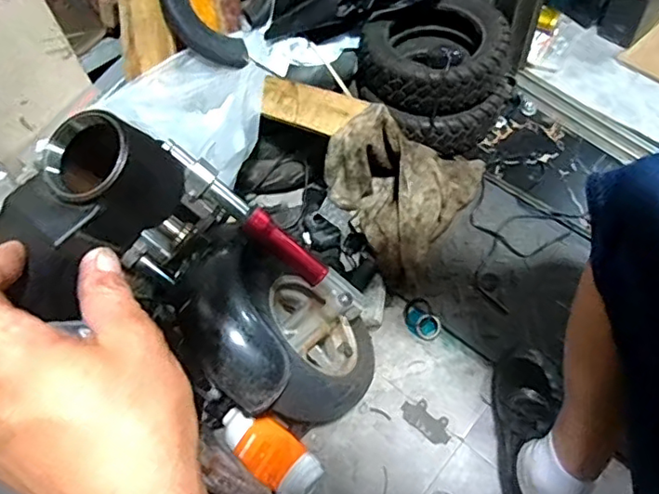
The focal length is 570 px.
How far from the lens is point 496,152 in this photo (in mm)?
1025

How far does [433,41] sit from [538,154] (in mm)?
286

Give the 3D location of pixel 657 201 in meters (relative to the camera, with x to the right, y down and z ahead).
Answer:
(0.307, -0.043, 0.515)

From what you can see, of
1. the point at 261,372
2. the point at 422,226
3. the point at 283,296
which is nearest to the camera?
the point at 261,372

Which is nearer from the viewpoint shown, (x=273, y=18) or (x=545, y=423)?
(x=545, y=423)

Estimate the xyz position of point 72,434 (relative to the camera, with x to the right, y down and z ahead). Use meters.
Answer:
(-0.103, 0.076, 0.238)

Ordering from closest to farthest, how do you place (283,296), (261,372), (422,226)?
(261,372) → (283,296) → (422,226)

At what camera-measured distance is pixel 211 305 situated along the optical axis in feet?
2.333

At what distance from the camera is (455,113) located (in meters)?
0.953

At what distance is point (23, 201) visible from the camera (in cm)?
30.8

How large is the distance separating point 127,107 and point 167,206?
1.908 ft

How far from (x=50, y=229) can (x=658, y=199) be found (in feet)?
1.639

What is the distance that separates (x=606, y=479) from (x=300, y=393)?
1.462 feet

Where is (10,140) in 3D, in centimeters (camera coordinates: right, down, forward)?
(-51.6, -17.5, 95.4)

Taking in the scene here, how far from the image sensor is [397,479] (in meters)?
0.815

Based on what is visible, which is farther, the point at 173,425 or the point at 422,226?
the point at 422,226

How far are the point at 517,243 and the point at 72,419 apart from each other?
82.1 cm

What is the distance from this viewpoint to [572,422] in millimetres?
628

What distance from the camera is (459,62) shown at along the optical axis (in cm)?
89.5

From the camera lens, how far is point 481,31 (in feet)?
3.229

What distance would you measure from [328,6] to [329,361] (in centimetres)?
59.0

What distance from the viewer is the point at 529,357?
0.843 meters

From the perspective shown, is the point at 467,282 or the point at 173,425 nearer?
the point at 173,425
